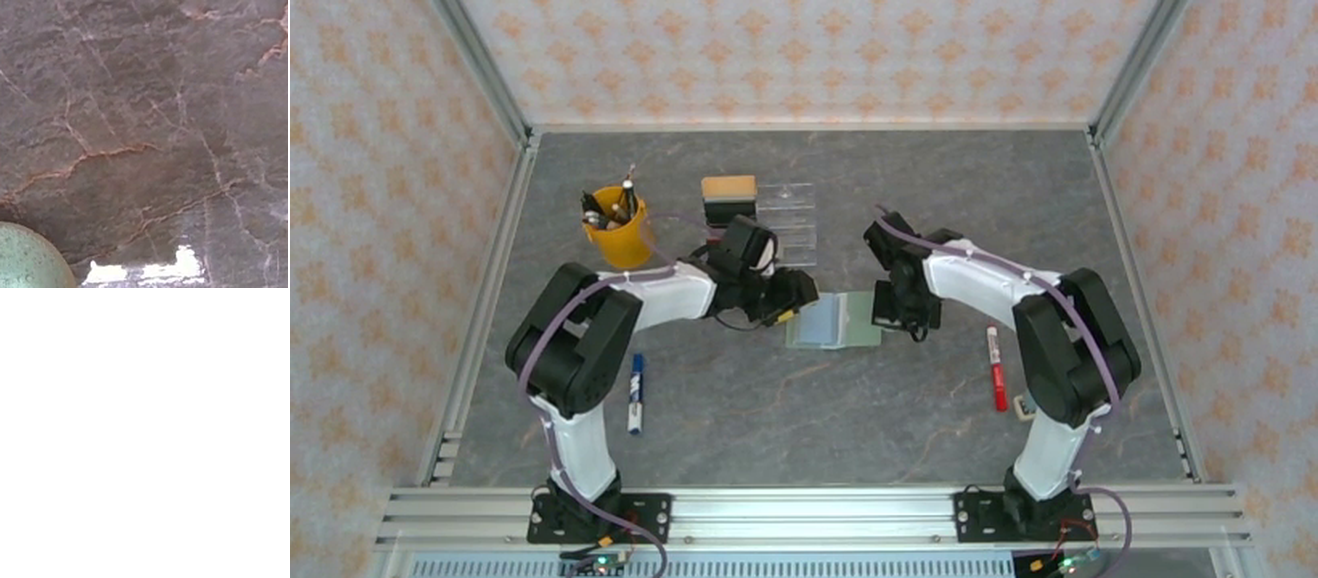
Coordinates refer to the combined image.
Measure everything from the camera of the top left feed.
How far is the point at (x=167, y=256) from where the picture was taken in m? 0.11m
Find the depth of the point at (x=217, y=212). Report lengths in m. 0.11m
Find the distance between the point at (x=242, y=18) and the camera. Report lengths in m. 0.10m
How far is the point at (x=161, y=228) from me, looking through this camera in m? 0.11m
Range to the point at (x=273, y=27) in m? 0.10m
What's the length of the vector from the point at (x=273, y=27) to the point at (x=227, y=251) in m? 0.05m
